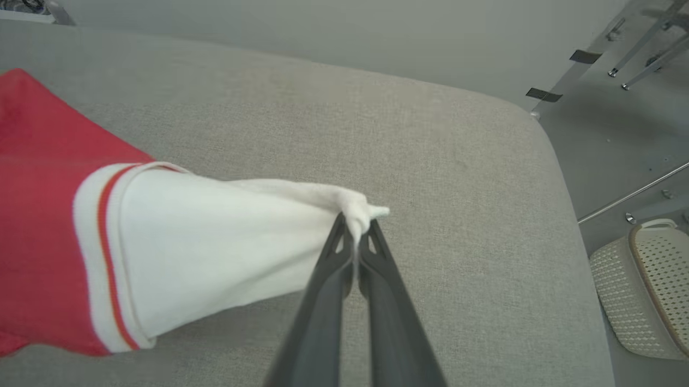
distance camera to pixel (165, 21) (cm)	59.2
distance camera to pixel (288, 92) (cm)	34.9
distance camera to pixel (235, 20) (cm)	55.3
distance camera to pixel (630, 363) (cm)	58.7
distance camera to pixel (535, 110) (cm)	57.4
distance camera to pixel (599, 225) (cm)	77.8
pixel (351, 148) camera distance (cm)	31.2
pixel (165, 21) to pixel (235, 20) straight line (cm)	18.6
